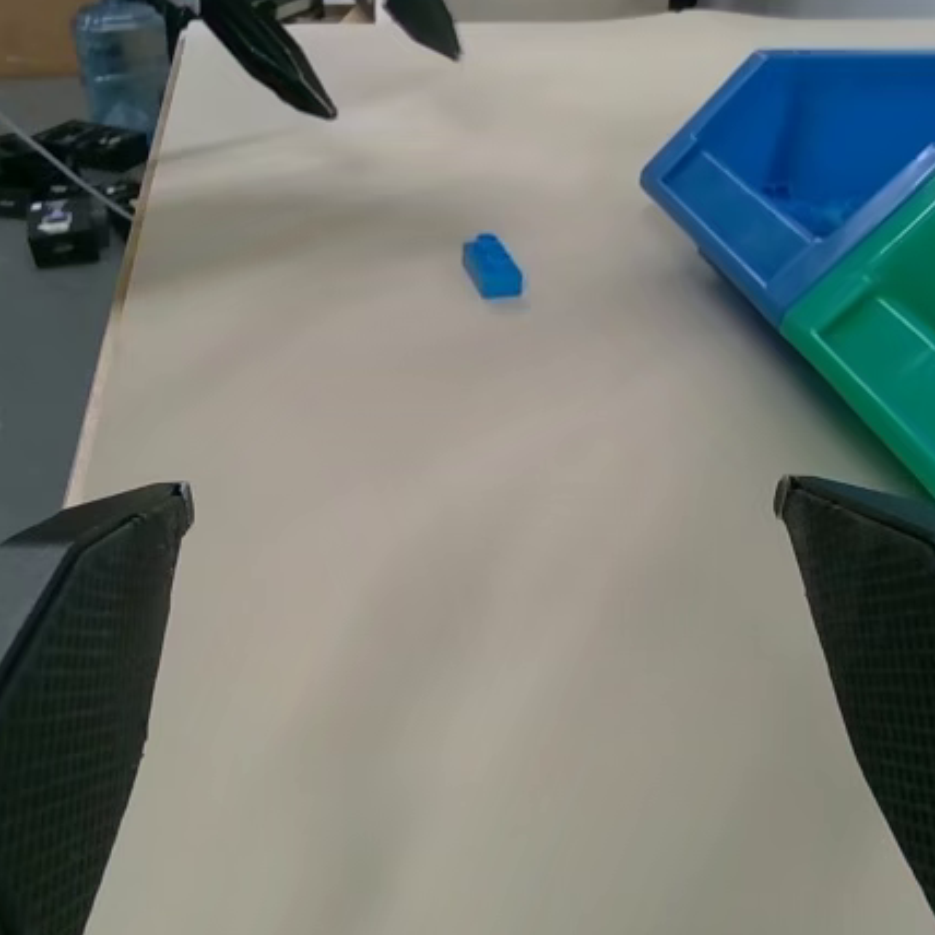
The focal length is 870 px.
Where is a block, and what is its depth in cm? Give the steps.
Pixel: (492, 263)
Endpoints: (474, 236), (510, 301)
Span in the image = sqrt((510 - 474)^2 + (301 - 236)^2) = 74 px
True span ≈ 2.9 cm
Depth = focal length * true span / span in the image = 870 * 2.9 / 74 = 34.1 cm
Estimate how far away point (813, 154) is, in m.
0.351
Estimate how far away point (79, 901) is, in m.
0.069
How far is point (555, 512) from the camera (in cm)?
23.4
